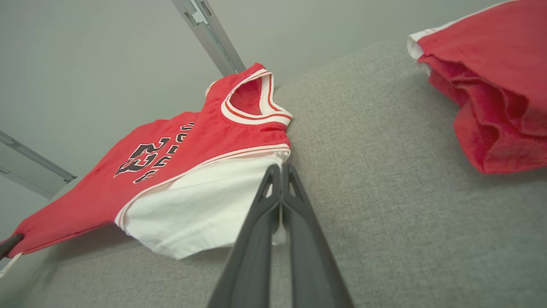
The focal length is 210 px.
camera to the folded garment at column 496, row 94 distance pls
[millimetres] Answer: 111 mm
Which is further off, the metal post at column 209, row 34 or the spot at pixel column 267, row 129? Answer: the metal post at column 209, row 34
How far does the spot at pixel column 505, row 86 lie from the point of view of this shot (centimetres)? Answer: 10.0 cm
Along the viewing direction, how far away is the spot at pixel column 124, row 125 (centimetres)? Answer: 71.9 cm
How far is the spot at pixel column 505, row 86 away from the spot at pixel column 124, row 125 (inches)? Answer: 34.9 in
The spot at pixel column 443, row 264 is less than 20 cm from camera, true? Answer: yes
